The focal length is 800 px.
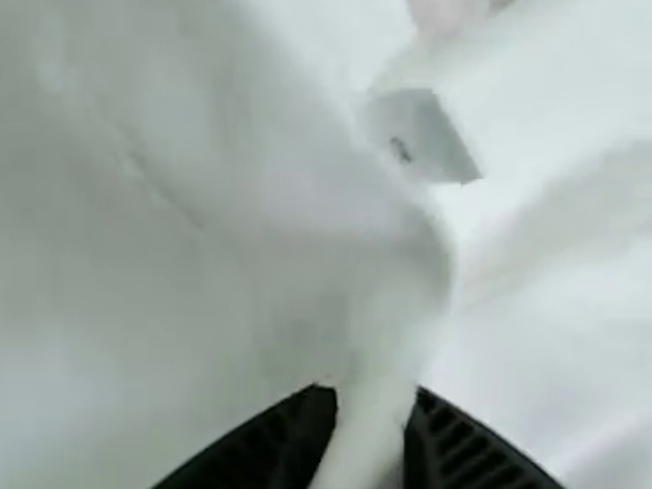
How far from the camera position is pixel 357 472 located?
0.382 feet

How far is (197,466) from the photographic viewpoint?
0.104 metres

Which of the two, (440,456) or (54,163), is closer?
(440,456)

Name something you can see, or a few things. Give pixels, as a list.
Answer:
- white shirt (163,273)

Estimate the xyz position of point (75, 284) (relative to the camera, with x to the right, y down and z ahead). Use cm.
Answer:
(-5.1, 0.8, 16.8)

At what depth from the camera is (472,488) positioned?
3.79 inches

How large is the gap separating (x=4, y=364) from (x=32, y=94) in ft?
0.184

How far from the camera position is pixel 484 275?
0.149 meters

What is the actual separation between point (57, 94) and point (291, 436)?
0.299 feet

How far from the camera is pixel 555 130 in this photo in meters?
0.146

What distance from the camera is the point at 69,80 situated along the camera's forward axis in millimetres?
164

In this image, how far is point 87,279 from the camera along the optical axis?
0.168m

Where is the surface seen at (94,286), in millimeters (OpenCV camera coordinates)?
(-47, 9, 168)

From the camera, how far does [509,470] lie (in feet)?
0.328

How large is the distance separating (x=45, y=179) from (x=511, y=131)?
0.307 feet

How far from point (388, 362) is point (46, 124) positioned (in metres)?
0.085
